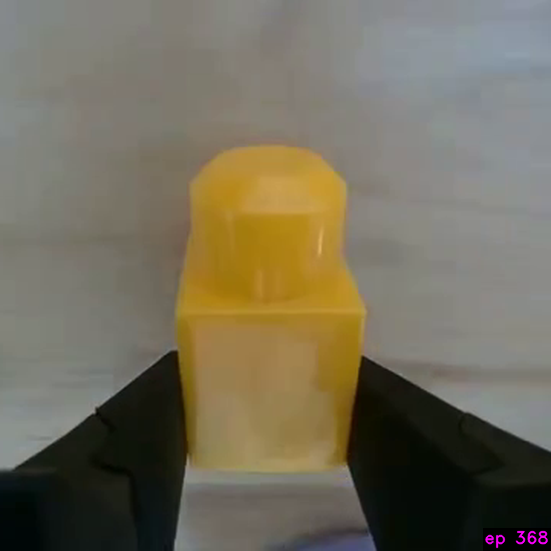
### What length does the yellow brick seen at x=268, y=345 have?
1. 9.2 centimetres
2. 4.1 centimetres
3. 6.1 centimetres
3

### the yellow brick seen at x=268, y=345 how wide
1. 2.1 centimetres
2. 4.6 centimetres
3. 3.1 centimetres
3

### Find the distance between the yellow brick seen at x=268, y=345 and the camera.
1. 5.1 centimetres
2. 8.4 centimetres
2

